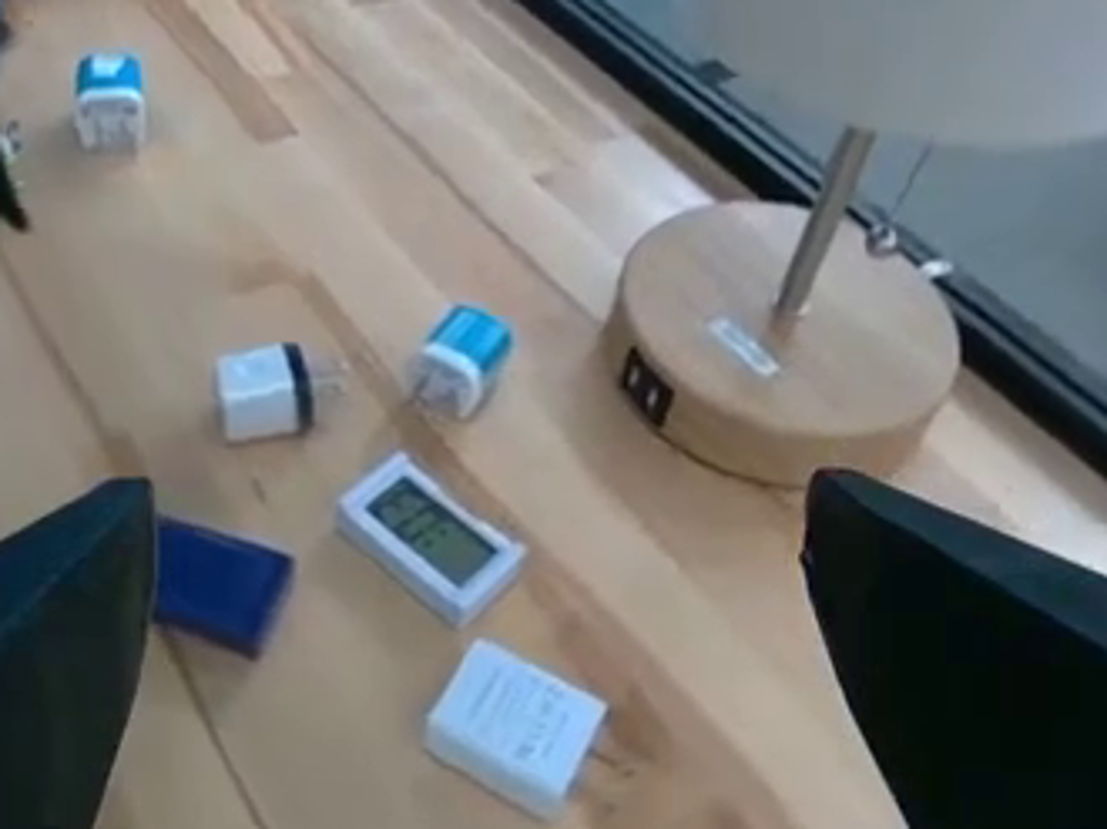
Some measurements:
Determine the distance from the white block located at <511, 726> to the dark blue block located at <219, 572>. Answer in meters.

Just about 0.110 m.

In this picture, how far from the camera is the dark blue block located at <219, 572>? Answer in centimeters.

Close to 37.1 cm.

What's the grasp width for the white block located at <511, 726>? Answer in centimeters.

Around 4.5 cm across.

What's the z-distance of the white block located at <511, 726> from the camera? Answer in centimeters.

It's about 33.3 cm away.

